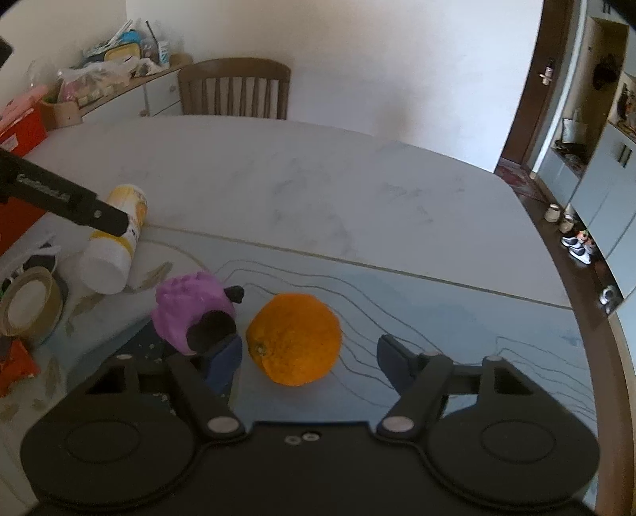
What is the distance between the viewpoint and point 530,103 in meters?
1.87

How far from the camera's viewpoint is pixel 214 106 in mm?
988

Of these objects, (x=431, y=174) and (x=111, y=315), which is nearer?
(x=111, y=315)

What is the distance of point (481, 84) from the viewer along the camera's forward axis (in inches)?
30.35

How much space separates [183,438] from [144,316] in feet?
0.59

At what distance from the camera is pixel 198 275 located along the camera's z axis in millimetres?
174

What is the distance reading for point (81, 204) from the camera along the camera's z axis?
127 mm

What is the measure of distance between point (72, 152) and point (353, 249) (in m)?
0.56

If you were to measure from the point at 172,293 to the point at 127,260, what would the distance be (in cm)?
7.8

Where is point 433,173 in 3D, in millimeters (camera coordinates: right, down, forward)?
(170, -136, 369)

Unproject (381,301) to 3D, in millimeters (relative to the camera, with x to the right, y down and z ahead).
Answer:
(54, 23, 224)

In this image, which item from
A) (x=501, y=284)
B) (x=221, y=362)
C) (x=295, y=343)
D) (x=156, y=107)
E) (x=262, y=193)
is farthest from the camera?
(x=156, y=107)

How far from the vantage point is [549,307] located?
0.744 feet

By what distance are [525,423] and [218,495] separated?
0.07m

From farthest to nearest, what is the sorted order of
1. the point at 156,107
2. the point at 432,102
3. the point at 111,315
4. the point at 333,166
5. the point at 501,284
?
the point at 432,102 → the point at 156,107 → the point at 333,166 → the point at 501,284 → the point at 111,315

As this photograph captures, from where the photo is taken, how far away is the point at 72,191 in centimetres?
11.9

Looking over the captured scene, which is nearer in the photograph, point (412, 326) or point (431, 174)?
point (412, 326)

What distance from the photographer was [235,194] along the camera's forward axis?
305mm

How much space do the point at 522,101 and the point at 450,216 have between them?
2858 millimetres

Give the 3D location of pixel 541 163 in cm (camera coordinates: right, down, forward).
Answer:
(215.9, -101.4, 200.0)

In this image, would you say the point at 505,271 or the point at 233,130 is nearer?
the point at 505,271

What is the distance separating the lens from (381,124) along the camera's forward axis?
99.7 centimetres

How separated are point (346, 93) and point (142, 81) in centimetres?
71.8
